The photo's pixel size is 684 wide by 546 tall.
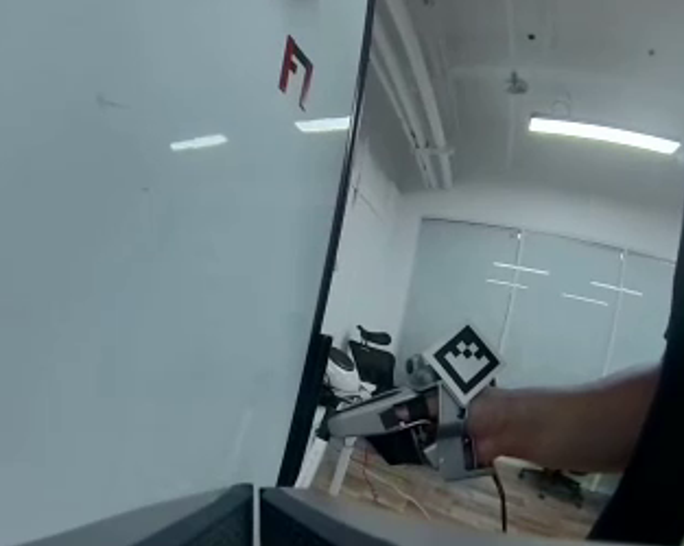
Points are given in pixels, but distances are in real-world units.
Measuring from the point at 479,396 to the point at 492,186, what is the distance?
3743 millimetres

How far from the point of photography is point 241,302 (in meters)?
0.263

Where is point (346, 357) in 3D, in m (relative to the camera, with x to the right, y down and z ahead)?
(0.034, 0.447, 1.756)

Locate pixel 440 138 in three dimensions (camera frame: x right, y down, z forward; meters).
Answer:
(0.869, -1.152, 2.889)

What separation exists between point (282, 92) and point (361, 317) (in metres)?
3.064

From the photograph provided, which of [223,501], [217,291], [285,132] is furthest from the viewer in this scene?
[285,132]

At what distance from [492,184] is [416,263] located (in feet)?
3.873

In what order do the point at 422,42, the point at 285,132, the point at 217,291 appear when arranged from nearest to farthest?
1. the point at 217,291
2. the point at 285,132
3. the point at 422,42

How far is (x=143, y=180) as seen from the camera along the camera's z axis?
0.164 metres

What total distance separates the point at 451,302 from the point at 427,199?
1.172 m

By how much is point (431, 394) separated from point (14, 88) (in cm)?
39.9

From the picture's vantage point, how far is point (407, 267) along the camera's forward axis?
3.823 metres

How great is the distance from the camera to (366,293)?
330.5cm

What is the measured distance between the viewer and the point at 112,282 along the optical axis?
15.1cm

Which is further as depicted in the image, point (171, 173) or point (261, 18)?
point (261, 18)

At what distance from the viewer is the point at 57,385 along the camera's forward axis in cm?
12.2

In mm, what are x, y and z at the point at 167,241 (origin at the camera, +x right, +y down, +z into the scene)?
(-106, -23, 185)

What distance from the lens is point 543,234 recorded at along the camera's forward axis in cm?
334.7

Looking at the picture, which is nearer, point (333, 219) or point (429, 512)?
point (333, 219)

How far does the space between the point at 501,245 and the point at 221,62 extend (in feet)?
12.211

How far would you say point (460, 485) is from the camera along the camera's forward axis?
235.5 centimetres

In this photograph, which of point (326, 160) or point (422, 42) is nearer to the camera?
point (326, 160)

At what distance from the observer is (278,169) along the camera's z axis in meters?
0.289
